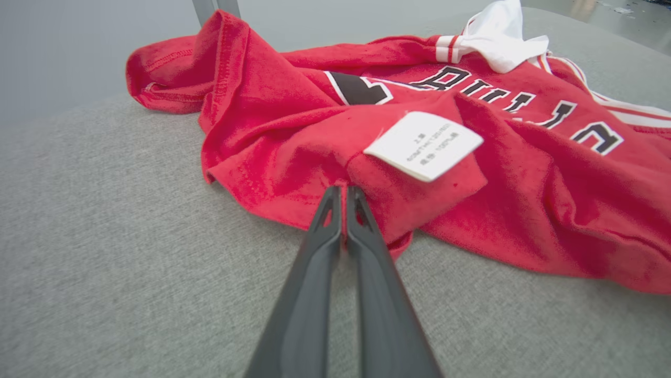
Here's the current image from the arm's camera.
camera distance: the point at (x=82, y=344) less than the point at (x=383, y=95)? Yes.
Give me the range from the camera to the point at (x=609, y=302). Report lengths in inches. The estimated depth of the point at (x=609, y=302) from the camera is 4.5 inches.
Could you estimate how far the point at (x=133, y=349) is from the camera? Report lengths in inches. Measured from the camera, the point at (x=133, y=349) is 3.9 inches away.
